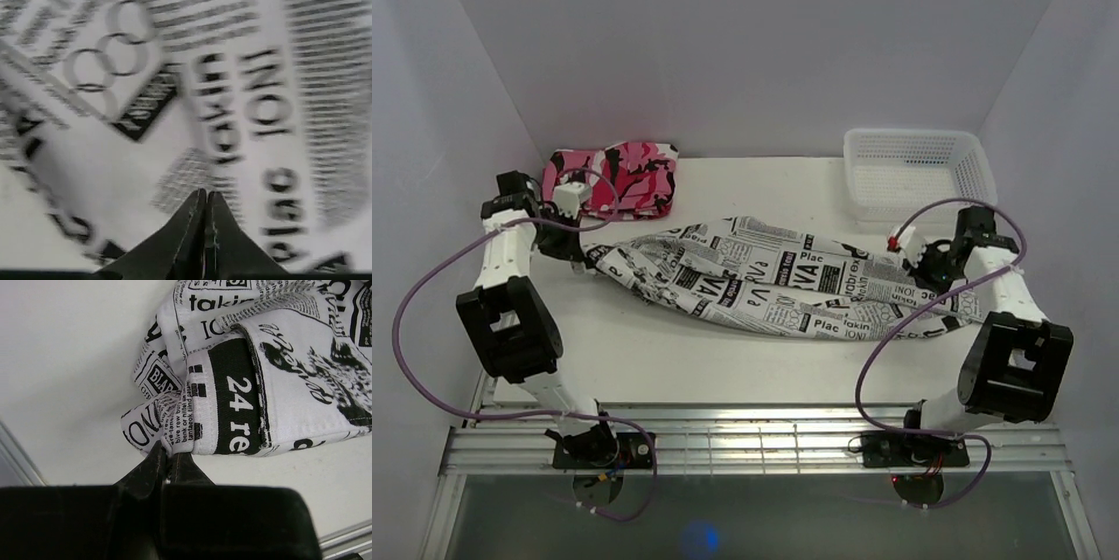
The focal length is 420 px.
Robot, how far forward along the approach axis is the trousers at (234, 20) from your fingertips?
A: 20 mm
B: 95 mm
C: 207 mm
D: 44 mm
B
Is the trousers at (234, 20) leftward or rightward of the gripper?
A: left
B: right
B
